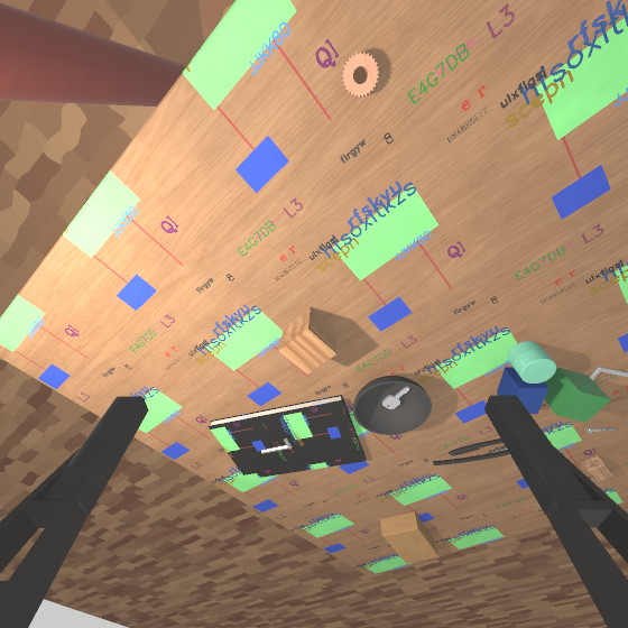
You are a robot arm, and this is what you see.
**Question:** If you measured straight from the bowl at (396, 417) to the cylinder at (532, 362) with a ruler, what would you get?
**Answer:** ~17 cm

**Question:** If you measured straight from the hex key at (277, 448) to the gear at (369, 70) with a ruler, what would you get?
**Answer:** ~45 cm

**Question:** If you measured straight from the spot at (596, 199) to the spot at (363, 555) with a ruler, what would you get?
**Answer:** ~73 cm

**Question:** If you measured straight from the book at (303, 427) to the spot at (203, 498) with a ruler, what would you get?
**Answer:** ~191 cm

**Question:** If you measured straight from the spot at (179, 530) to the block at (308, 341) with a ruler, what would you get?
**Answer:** ~253 cm

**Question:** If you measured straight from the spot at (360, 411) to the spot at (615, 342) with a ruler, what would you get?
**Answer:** ~30 cm

